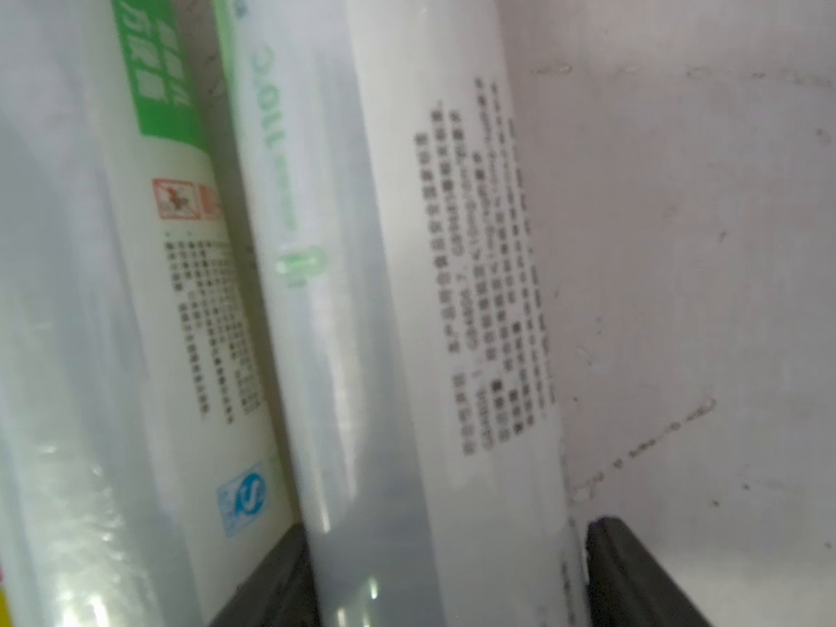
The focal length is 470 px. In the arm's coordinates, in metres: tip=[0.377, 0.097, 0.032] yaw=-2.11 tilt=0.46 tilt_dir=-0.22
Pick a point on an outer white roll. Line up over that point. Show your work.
Outer white roll: at (428, 231)
Going straight down, the gripper lands at: (454, 547)
Gap right in the picture ≈ -0.001 m
Gap up in the picture ≈ 0.058 m
Picture right, in the arm's axes = (cos(yaw), sin(yaw)) = (cos(-2.11), sin(-2.11)) = (-0.513, -0.858)
Picture up, in the arm's axes = (-sin(yaw), cos(yaw)) = (0.858, -0.513)
Move = gap right · picture right + gap up · picture up = -0.001 · (-0.513, -0.858) + 0.058 · (0.858, -0.513) = (0.050, -0.029) m
Target = tip + move = (0.377, 0.097) + (0.050, -0.029) = (0.427, 0.068) m
Length of the move = √(0.050² + (-0.029)²) = 0.058 m
Lined up already (within 0.02 m)? 0.058 ≥ 0.02, so no
